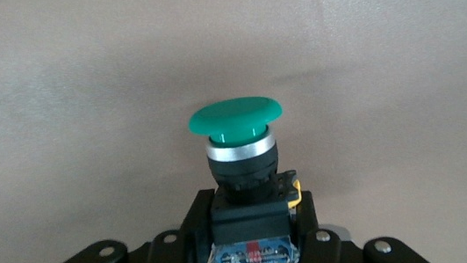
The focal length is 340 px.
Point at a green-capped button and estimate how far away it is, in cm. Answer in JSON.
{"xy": [233, 122], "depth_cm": 13.8}
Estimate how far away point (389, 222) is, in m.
0.21
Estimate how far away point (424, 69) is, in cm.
19.7
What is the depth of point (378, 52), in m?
0.19
